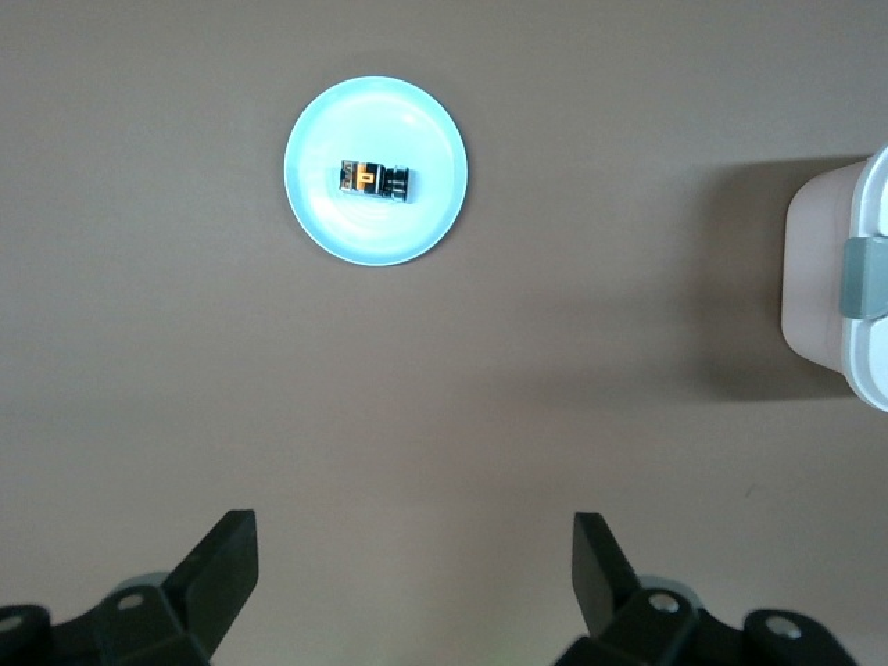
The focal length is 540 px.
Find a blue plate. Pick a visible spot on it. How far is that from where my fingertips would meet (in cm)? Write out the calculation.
Where the fingertips would meet: pixel (414, 542), depth ≈ 16.4 cm
Blue plate: pixel (371, 118), depth ≈ 54.2 cm
Forward = object depth − fingertip depth = 54.2 − 16.4 = 37.8 cm
Right of the fingertips ≈ -6.8 cm
Down from the fingertips ≈ -28.5 cm
Total distance = √(forward² + right² + down²) = √(37.8² + (-6.8)² + (-28.5)²) = 47.8 cm
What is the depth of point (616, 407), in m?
0.599
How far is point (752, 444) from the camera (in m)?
0.606
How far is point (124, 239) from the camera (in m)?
0.570
